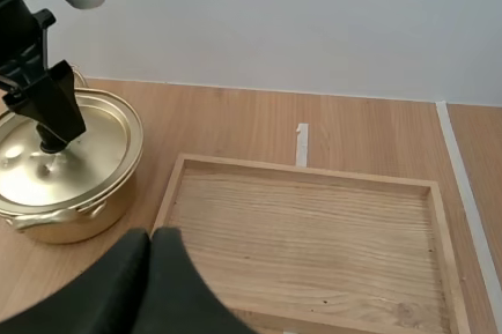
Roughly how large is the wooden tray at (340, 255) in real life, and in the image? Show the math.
Actual span ≈ 26.1 cm
Edges: (156, 220), (457, 273)
Span in the image = √((457 − 156)² + (273 − 220)²) = 306 px
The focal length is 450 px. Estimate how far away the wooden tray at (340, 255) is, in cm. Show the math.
Depth = focal length × actual span / span in the image = 450 × 26.1 / 306 = 38.4 cm
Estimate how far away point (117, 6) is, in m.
0.550
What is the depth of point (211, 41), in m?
0.559
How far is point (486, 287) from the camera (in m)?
0.377
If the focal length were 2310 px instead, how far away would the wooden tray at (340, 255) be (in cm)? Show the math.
Depth = focal length × actual span / span in the image = 2310 × 26.1 / 306 = 197.0 cm
